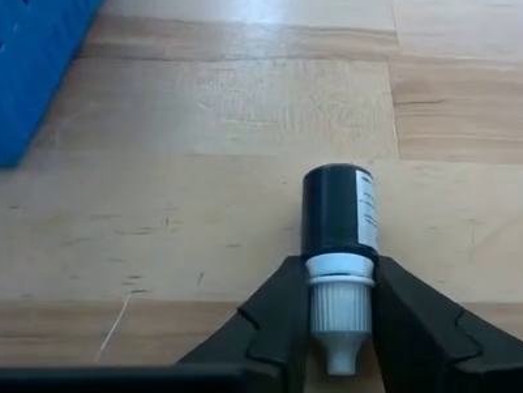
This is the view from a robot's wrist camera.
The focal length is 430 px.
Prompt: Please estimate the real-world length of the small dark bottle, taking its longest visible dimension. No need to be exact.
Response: about 5 cm

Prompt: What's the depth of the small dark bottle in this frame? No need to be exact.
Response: about 10 cm

